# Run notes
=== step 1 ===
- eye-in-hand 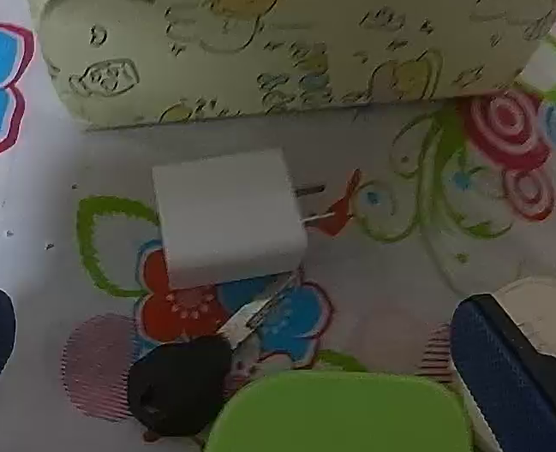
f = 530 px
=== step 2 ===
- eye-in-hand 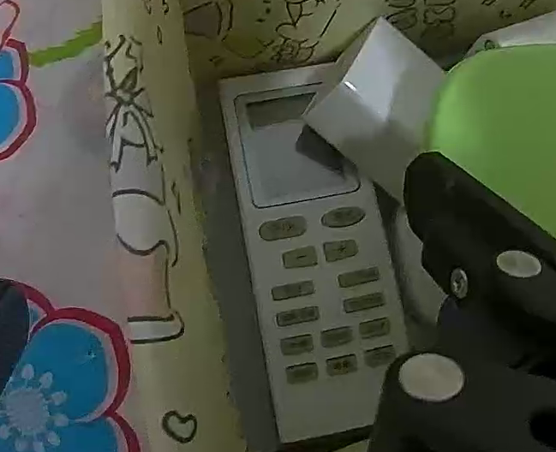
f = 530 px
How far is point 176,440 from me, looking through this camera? 8.0 centimetres
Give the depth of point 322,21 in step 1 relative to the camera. 15.7 centimetres
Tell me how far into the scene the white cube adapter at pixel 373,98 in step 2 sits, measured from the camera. 14.5 centimetres
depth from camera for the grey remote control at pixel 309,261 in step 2 16.0 centimetres
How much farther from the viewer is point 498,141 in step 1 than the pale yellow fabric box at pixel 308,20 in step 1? 7.3 centimetres
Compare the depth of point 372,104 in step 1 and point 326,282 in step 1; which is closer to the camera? point 326,282 in step 1
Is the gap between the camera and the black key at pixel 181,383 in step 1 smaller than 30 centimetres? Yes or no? yes
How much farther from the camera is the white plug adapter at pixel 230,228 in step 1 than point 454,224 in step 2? 7.5 centimetres
